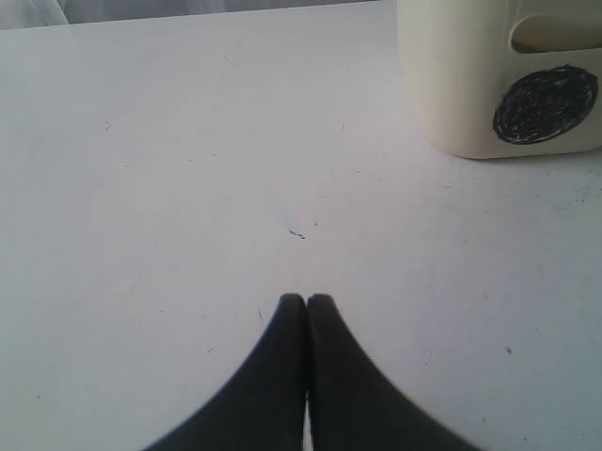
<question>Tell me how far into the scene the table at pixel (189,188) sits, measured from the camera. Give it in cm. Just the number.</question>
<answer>37.2</answer>
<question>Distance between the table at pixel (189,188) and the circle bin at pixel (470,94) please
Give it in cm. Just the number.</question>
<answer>22.2</answer>
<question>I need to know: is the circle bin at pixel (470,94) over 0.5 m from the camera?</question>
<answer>No</answer>
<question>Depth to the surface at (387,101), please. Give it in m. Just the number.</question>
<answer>0.445</answer>
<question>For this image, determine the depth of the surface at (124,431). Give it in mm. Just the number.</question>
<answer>229</answer>
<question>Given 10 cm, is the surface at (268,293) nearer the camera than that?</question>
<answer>No</answer>
